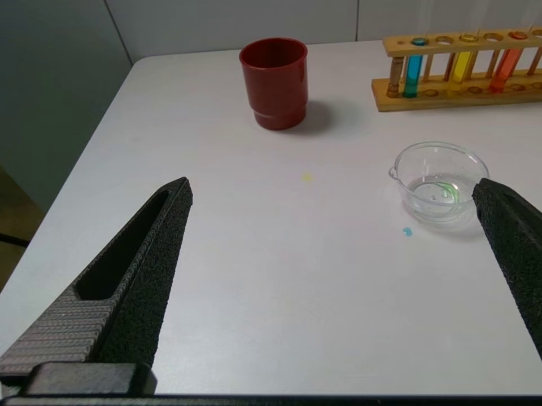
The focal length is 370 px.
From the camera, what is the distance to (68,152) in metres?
0.881

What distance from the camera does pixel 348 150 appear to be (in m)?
0.433

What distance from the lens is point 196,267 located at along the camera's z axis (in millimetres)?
351

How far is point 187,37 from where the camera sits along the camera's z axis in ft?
2.111

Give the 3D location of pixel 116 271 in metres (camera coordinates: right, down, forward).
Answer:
(-0.036, 0.016, 0.088)

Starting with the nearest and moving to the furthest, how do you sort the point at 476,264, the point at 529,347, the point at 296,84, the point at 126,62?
the point at 529,347, the point at 476,264, the point at 296,84, the point at 126,62

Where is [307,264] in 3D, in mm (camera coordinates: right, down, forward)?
(35, 57, 336)

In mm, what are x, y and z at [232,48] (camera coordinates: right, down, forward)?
(-66, -274, 649)

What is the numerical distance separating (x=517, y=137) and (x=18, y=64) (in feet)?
2.725

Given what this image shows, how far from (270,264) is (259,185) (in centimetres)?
10.4

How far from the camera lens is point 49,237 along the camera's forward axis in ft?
1.306

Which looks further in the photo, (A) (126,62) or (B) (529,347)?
(A) (126,62)

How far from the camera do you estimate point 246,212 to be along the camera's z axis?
15.24 inches

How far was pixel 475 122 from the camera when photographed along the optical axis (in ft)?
1.451

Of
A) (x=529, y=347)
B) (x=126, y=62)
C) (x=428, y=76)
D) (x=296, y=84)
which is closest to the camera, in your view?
(x=529, y=347)

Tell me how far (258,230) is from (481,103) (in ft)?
1.139

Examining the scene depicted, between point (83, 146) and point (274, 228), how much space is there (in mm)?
671

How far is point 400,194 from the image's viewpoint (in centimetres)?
37.9

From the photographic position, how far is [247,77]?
43.0 centimetres

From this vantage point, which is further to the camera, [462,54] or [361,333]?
[462,54]

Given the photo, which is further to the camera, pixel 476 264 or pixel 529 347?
pixel 476 264

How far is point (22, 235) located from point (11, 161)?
0.704 m

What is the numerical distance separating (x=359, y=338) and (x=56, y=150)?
2.776 feet
